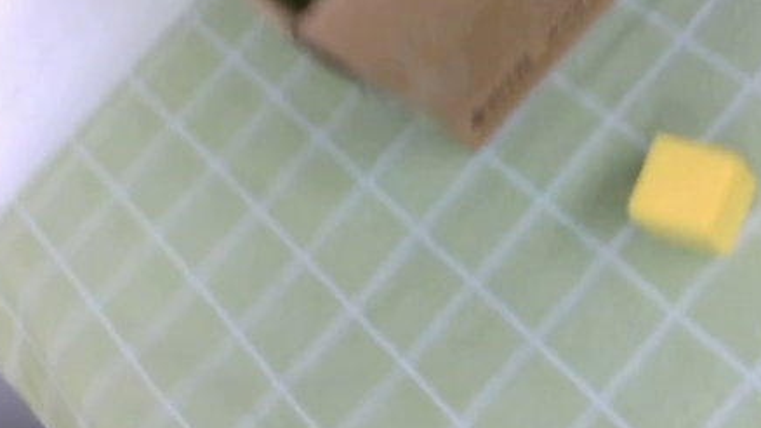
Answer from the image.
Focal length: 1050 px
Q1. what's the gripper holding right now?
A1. it doesn't look like the gripper is holding anything in view.

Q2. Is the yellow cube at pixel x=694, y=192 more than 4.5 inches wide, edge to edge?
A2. No.

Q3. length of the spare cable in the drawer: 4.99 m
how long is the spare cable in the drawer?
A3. the spare cable in the drawer is 4.99 m long.

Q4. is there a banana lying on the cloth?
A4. no, there's no banana on the cloth.

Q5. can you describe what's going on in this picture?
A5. a pale green cloth with a grid of white lines covers most of the view, and a yellow block sits on it toward the right. part of a brown cardboard box with dark printing shows at the top. the image is a bit blurry, and there's a plain whitish area in the upper left corner.

